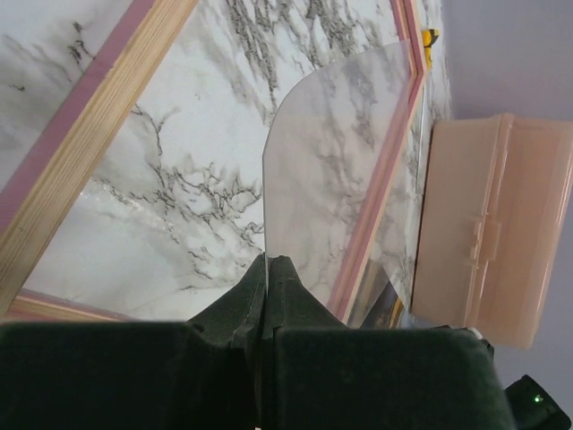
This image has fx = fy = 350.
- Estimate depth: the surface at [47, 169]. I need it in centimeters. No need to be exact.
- Around 14 centimeters.
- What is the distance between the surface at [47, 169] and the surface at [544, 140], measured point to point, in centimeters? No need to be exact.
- I get 64 centimeters.
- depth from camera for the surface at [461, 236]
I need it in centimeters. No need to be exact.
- The surface at [461, 236] sits about 63 centimeters away.
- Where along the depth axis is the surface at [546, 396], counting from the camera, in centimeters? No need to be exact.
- Close to 45 centimeters.
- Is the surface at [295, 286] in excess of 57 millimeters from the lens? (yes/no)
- Yes
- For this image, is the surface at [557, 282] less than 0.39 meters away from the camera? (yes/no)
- No
